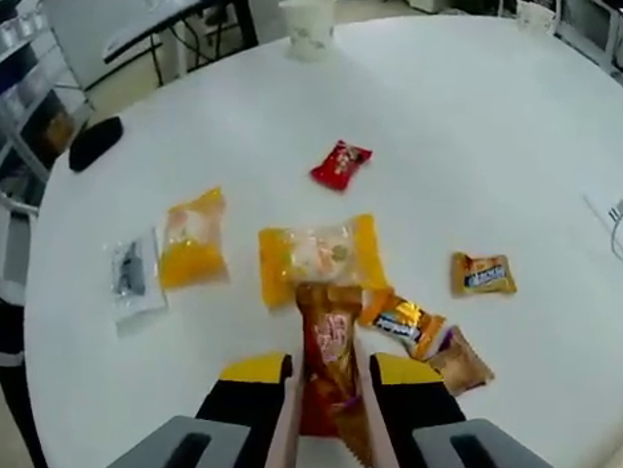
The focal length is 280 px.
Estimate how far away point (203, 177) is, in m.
0.222
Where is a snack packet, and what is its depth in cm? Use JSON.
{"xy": [336, 254], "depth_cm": 15.5}
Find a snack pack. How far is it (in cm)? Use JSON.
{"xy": [481, 274], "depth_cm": 15.2}
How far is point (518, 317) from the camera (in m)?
0.141
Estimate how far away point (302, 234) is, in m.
0.164
